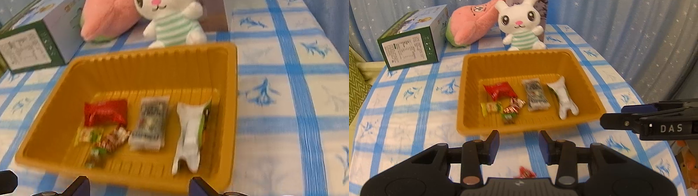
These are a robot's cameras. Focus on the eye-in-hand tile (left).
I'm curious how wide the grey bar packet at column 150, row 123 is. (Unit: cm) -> approx. 3.8cm
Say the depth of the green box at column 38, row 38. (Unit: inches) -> approx. 21.4in
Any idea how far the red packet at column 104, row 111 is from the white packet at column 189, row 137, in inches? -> approx. 5.3in
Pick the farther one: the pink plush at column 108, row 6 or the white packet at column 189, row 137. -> the pink plush
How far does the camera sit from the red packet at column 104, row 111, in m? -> approx. 0.381m
